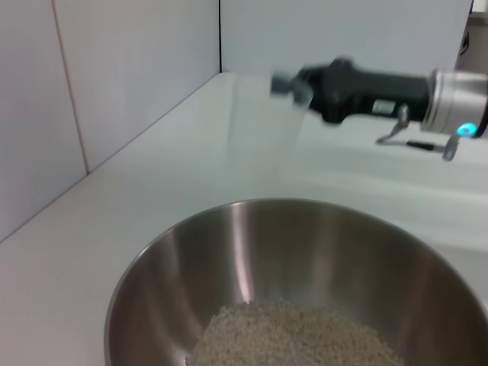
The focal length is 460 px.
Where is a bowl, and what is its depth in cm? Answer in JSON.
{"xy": [328, 255], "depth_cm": 37.9}
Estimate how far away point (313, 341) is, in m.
0.357
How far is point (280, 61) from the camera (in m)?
0.832
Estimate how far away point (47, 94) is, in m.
0.477
